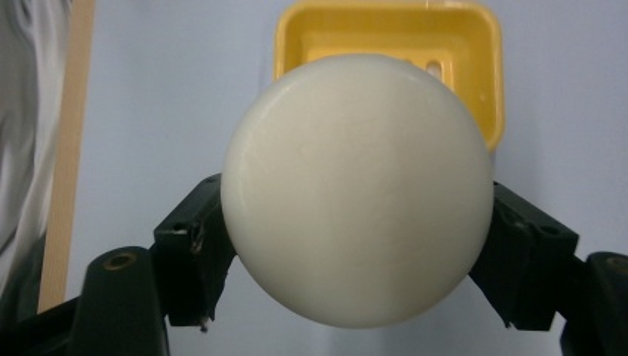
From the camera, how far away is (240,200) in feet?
0.21

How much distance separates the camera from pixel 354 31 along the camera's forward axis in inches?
7.91

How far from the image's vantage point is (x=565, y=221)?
210 mm

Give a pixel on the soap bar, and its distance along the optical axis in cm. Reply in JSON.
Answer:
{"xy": [357, 190], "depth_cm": 6.0}

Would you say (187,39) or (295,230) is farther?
(187,39)

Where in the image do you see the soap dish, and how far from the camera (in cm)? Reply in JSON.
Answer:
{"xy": [385, 45], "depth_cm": 20.5}

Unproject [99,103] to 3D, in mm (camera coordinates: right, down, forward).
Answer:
(-148, -52, 221)

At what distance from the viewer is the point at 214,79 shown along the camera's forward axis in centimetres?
22.2

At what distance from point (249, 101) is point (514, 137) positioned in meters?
0.18

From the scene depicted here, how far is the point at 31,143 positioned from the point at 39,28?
0.282 ft

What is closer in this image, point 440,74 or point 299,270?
point 299,270

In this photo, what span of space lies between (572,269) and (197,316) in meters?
0.08

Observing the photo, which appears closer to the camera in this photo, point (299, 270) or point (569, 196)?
point (299, 270)

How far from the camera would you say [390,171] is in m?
0.06

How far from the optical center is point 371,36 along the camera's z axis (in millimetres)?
203

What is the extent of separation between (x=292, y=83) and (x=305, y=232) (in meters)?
0.03

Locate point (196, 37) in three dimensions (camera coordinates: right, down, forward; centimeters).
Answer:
(-8.2, -9.8, 22.5)

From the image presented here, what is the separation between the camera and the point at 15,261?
252 millimetres

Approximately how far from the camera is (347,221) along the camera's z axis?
0.06 m
